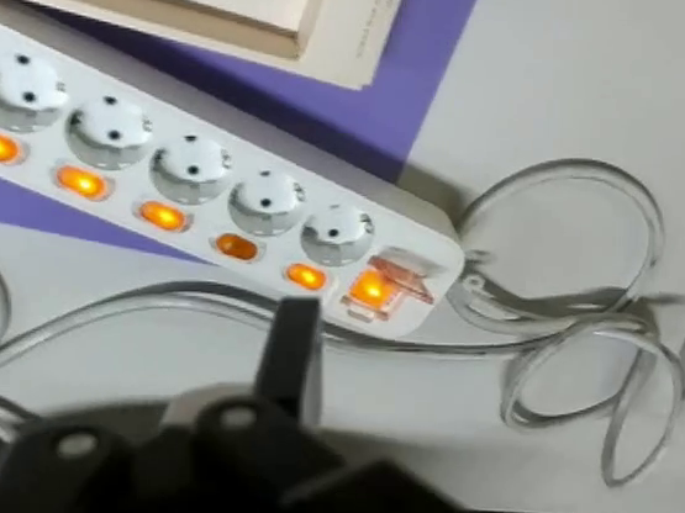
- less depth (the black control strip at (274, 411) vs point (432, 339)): not found
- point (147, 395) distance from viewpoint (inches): 23
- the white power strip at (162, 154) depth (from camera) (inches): 18
